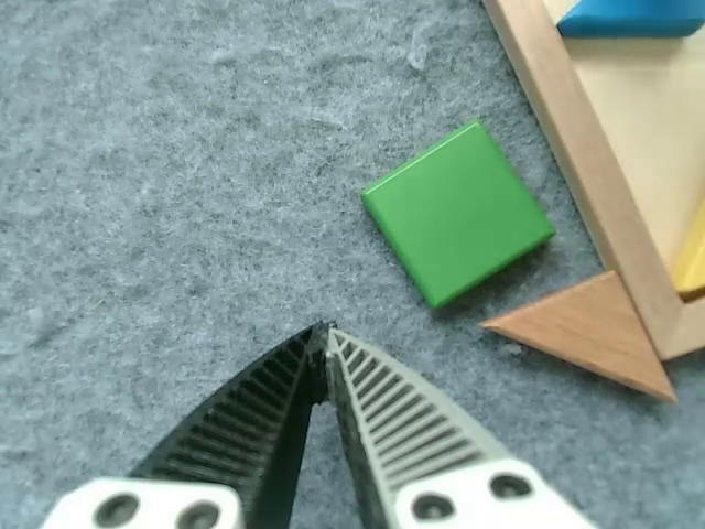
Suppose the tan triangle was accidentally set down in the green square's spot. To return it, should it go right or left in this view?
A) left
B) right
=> B
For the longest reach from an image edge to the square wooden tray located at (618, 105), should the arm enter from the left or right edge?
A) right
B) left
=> B
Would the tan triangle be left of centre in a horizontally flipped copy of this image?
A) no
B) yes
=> B
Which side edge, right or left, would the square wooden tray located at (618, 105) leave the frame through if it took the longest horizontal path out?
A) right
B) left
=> B
